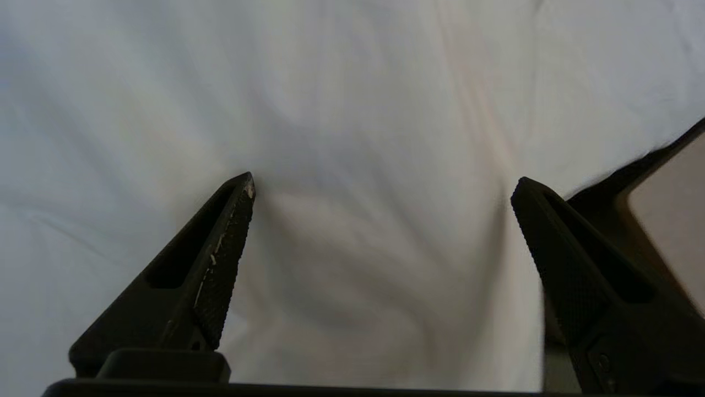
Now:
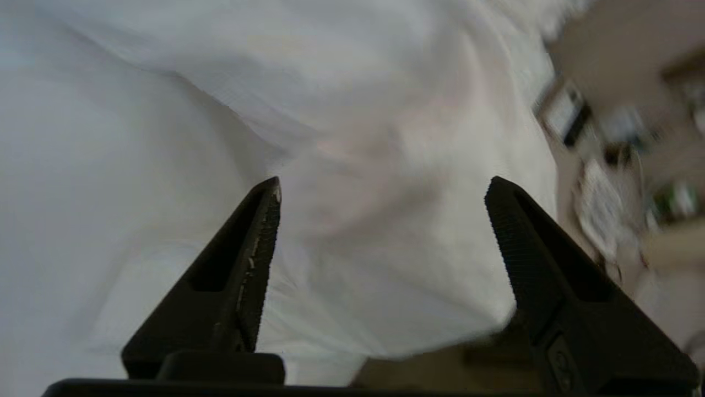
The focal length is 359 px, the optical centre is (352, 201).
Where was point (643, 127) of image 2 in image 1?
out of view
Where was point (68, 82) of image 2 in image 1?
out of view
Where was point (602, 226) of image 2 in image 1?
out of view
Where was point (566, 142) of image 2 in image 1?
out of view
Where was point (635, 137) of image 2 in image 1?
out of view
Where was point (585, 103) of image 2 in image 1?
out of view
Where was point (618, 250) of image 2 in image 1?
out of view
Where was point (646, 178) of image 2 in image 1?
out of view
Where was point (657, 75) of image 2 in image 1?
out of view
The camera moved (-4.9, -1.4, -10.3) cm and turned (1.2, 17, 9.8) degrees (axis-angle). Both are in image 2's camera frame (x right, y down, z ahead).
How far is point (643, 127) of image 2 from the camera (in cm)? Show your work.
Same point in image 1: out of view, so can't triangulate
Estimated depth ≈ 75.2 cm
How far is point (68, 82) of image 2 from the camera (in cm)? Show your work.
Same point in image 1: out of view, so can't triangulate
Estimated depth ≈ 17.5 cm
